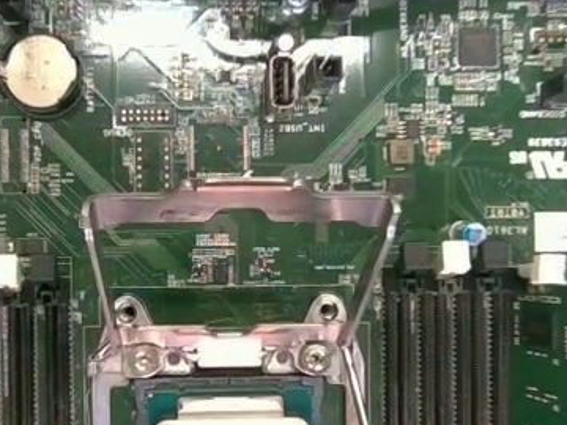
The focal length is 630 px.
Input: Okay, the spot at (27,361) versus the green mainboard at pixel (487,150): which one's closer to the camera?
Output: The spot at (27,361).
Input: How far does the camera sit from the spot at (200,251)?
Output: 0.173 metres.
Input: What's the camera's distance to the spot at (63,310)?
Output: 0.165 metres.
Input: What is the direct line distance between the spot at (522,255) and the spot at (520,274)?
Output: 0.015 metres.
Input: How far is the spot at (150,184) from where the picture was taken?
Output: 0.173 metres.
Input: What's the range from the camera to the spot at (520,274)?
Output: 0.172 metres.
